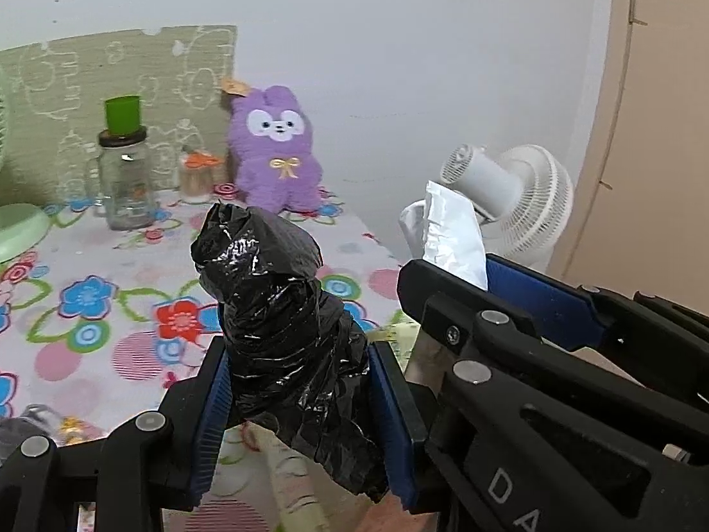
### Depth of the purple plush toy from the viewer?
0.581 metres

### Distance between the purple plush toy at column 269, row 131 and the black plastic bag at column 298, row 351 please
0.523 metres

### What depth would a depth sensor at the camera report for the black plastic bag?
0.100 metres

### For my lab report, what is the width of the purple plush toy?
0.117 metres

